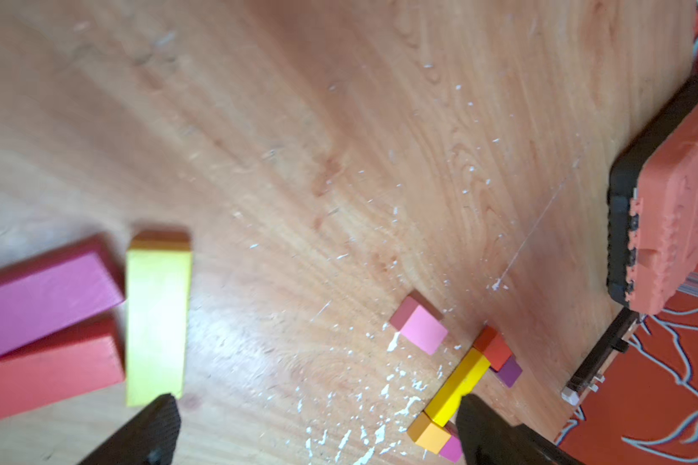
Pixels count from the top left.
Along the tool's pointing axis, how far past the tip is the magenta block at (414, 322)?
13.0cm ahead.
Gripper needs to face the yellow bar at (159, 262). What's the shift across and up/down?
Move the gripper 7.9cm left and 1.6cm up.
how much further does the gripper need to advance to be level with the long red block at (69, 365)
Approx. 3.8cm.
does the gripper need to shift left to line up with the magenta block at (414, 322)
no
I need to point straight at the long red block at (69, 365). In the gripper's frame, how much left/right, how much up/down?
Move 12.1cm left and 2.4cm down.
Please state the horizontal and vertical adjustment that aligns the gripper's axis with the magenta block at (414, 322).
Go 8.5cm right and 7.8cm down.
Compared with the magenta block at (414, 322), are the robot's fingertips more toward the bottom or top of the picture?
The robot's fingertips are nearer the bottom of the picture than the magenta block at (414, 322).
